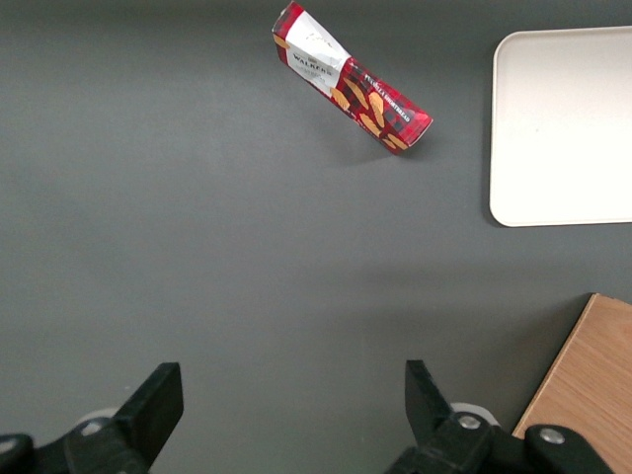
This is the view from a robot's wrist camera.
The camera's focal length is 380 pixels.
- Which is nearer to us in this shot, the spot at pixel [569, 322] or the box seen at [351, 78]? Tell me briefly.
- It's the box seen at [351, 78].
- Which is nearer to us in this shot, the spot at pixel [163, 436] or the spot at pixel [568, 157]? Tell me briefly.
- It's the spot at pixel [163, 436].
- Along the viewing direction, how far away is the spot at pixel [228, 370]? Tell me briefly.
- Roughly 60.2cm from the viewpoint.
